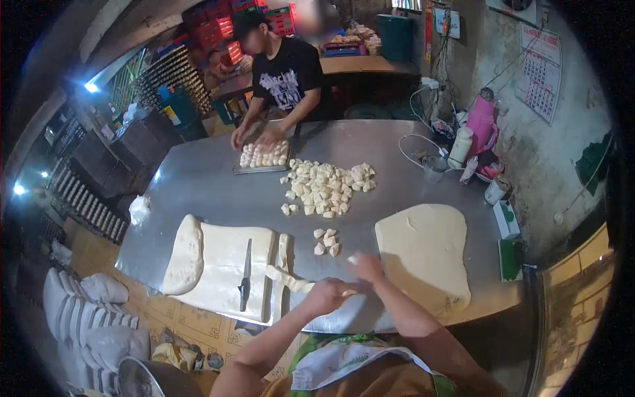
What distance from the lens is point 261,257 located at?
760 millimetres

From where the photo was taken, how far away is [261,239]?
0.812 meters

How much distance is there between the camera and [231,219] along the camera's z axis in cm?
94.1

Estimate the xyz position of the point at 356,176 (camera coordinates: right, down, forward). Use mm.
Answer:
(201, -113, 892)

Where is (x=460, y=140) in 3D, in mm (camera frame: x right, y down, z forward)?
(725, -297, 760)

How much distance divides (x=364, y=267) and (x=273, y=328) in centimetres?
30.8

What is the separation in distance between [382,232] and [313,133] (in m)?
0.868

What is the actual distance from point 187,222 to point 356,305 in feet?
2.812

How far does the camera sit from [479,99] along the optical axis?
0.735 metres

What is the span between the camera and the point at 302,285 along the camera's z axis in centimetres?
67.4

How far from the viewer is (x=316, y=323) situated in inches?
24.44

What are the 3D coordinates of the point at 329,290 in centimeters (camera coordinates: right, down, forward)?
(4.1, 19.9, 42.8)

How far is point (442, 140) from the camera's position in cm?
100.5

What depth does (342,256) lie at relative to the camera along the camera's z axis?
2.410 ft

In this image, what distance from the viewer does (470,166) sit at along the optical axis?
732 millimetres

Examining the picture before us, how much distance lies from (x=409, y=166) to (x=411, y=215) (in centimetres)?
40.0

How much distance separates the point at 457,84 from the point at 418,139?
0.491m
